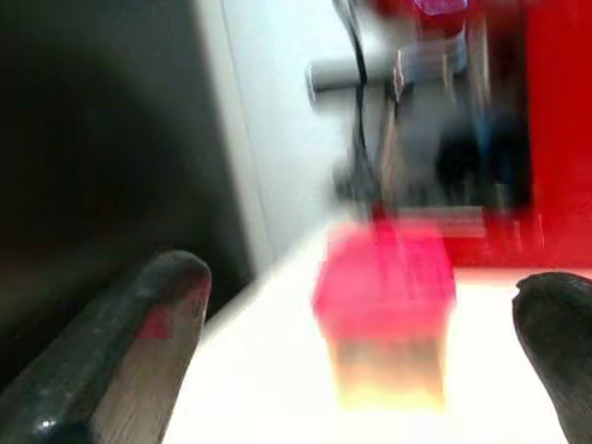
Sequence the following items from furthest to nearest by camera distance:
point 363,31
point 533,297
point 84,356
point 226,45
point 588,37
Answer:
point 226,45 → point 363,31 → point 588,37 → point 533,297 → point 84,356

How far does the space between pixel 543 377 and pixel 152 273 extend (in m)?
0.075

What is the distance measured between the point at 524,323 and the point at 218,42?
60.8 centimetres

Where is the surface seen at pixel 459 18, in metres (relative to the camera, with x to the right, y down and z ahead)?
(0.103, -0.128, 0.302)

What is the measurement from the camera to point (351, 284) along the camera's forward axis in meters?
0.244

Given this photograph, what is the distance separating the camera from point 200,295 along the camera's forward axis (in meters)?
0.097

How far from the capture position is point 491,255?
340mm

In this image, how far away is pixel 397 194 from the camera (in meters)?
0.398

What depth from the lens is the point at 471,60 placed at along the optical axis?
0.331m

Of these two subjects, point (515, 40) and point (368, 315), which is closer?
point (368, 315)

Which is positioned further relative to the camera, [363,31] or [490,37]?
[363,31]

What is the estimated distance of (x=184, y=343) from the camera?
90 mm

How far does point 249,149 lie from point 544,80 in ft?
1.436

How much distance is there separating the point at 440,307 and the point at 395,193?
194 mm

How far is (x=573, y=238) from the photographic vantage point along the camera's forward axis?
1.025ft

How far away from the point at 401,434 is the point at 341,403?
0.134 ft

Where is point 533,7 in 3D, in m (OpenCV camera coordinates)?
(0.142, -0.128, 0.282)

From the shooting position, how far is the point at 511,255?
333 millimetres

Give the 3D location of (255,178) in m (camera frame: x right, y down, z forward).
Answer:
(-0.055, -0.060, 0.684)

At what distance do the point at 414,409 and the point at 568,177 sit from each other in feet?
0.598

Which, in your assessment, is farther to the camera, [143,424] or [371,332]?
[371,332]

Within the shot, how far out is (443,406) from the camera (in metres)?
0.238

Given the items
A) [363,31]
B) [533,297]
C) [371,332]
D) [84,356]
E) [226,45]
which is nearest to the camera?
[84,356]
